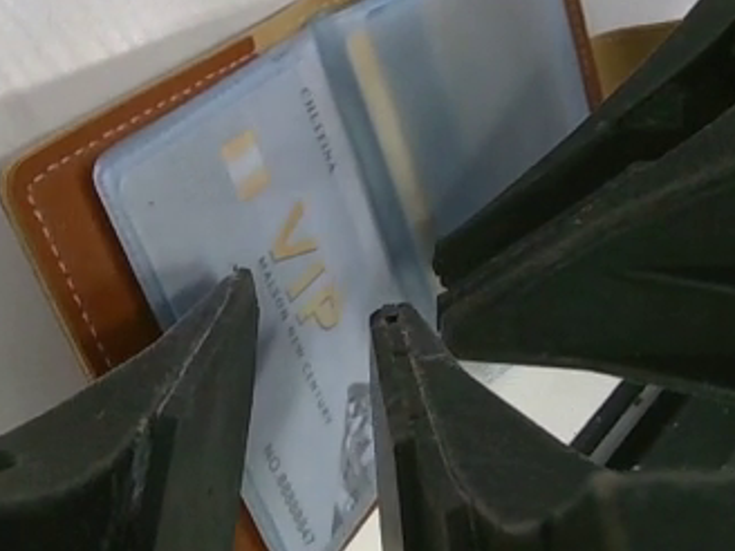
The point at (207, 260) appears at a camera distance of 15 cm.
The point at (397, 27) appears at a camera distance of 18 cm.
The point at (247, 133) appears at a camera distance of 16 cm.
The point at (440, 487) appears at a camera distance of 7 cm.
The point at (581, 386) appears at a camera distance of 26 cm.
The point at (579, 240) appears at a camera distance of 15 cm.
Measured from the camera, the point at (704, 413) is 31 cm away.
